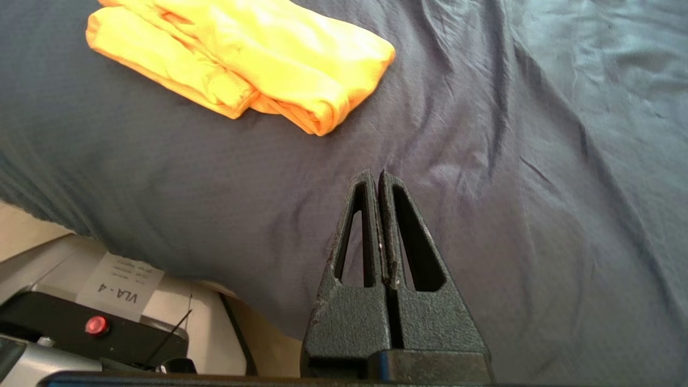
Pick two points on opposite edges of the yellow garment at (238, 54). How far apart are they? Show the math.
True size ≈ 27.2 cm
Edge pixels: (88, 25), (378, 82)
Size in the image = √((378 - 88)² + (82 - 25)²) = 296 px
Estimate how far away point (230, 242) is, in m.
0.31
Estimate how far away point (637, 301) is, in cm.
24.7
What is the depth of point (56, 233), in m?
0.53
